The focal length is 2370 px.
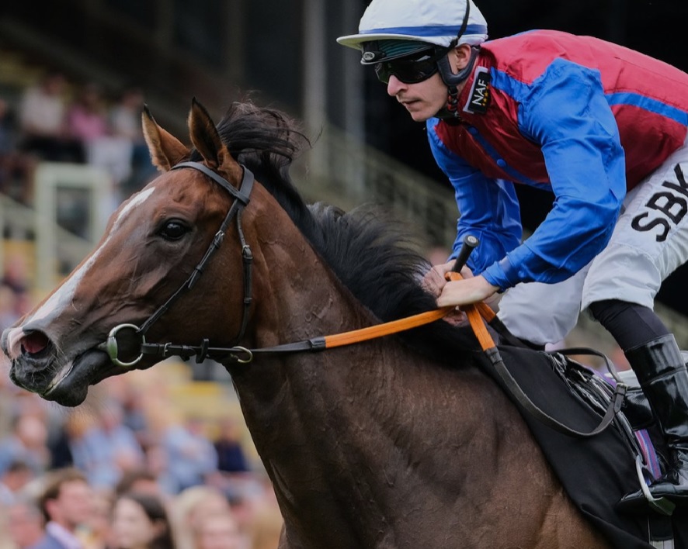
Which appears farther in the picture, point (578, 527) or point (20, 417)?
point (20, 417)

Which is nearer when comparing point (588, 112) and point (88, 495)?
point (588, 112)

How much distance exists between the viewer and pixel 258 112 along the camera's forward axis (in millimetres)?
7055

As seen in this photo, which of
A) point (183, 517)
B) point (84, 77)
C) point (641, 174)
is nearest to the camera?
point (641, 174)

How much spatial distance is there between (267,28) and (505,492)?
2470cm

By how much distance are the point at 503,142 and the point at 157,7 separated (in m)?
24.7

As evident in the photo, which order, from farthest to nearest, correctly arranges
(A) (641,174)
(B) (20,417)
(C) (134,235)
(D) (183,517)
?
(B) (20,417) → (D) (183,517) → (A) (641,174) → (C) (134,235)

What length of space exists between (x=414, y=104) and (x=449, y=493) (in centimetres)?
133

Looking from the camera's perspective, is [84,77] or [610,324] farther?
[84,77]

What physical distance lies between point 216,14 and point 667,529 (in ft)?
82.0

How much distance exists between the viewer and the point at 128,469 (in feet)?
41.2

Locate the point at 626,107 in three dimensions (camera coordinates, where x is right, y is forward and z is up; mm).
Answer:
(886, 7449, 525)

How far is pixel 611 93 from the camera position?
737cm

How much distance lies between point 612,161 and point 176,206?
4.49 feet

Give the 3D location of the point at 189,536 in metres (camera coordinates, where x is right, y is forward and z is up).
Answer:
(-0.72, 11.06, -1.22)

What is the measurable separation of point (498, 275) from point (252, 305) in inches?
30.5

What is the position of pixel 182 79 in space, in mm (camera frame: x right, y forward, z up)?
(-2146, 31469, 2588)

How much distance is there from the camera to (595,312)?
7312 millimetres

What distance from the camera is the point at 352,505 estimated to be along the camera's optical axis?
659cm

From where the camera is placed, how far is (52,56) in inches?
1169

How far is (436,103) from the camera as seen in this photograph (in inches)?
288

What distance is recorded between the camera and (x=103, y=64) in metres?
30.5

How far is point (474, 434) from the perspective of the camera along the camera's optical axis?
6.87 meters
